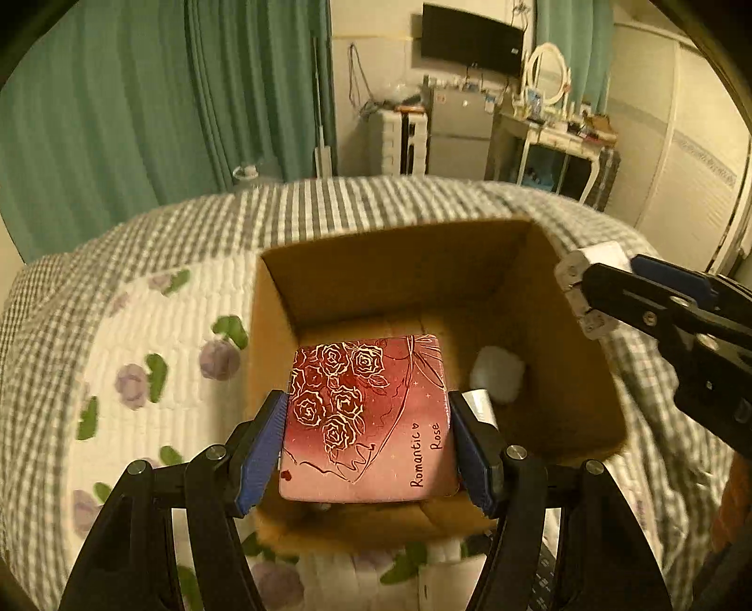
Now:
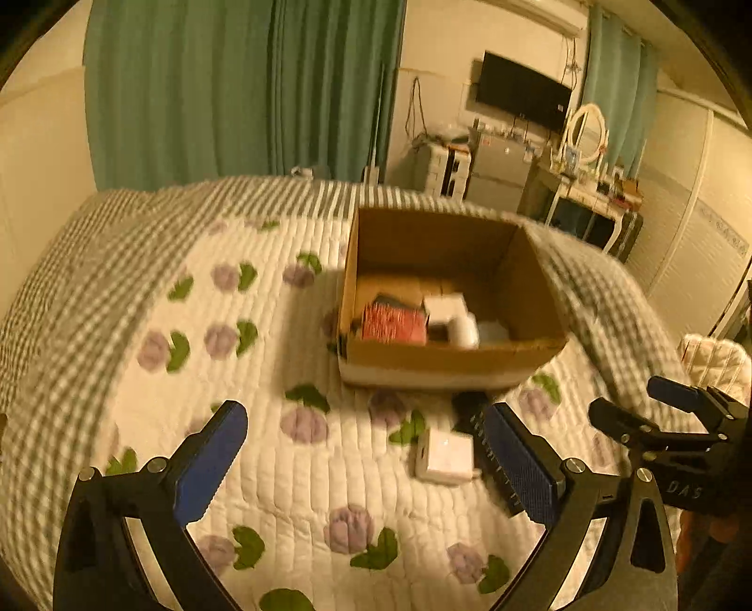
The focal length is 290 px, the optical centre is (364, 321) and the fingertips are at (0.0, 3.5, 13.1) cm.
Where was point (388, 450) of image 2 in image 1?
[381, 591]
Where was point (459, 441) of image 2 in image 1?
[474, 568]
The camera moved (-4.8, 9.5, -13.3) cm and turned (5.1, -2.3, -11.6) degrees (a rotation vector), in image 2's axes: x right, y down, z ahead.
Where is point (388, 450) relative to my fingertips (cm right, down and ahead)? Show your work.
Same point in image 1: (381, 591)
Lens distortion: too large to triangulate
Depth by eye ≈ 26.1 cm
Right of the camera ≈ 2.3 cm
Down from the camera ≈ 12.6 cm
Offset = (right, down, depth) - fingertips = (2.3, 12.6, 26.1) - (0.0, 3.5, 13.1) = (2.3, 9.1, 13.0) cm
Would closing now pinch that exact spot? no
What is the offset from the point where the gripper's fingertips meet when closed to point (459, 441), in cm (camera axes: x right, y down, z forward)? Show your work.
Same point in image 1: (474, 568)
Lens distortion: too large to triangulate
Depth by eye ≈ 26.1 cm
Right of the camera ≈ 9.5 cm
Down from the camera ≈ 12.0 cm
Offset = (right, down, depth) - fingertips = (9.5, 12.0, 26.1) - (0.0, 3.5, 13.1) = (9.5, 8.5, 13.0) cm
Would closing now pinch that exact spot? no
